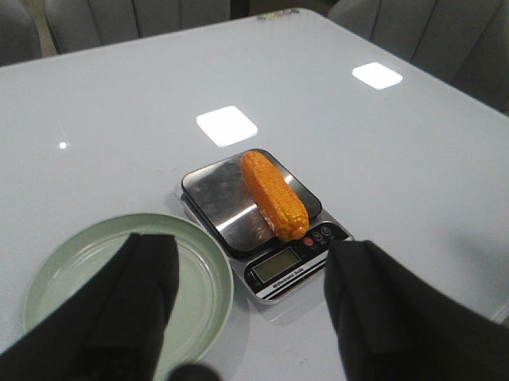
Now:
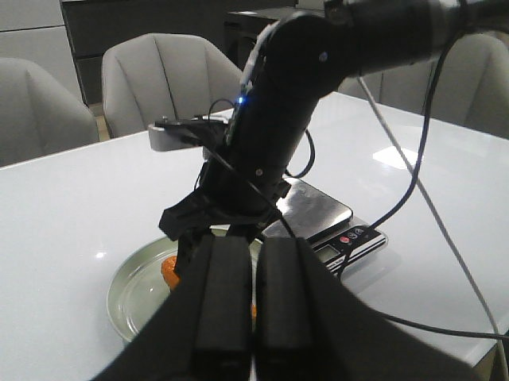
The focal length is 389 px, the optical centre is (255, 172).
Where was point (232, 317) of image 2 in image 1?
on the gripper
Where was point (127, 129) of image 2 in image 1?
[76, 37]
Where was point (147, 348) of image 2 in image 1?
on the gripper
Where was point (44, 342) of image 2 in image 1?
out of view
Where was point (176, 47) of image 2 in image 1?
out of view
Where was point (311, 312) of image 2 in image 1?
on the gripper
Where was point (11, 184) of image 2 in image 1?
out of view
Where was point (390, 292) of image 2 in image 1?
hidden
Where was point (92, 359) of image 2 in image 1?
out of view
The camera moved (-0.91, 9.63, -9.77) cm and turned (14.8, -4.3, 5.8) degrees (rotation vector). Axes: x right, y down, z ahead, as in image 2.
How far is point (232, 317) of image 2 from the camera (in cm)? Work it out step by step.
Same point in image 1: it moves with the camera, so can't triangulate
Estimated depth ~ 7.9 cm
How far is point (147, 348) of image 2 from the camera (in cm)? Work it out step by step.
Same point in image 1: it moves with the camera, so can't triangulate
Estimated depth ~ 6.8 cm
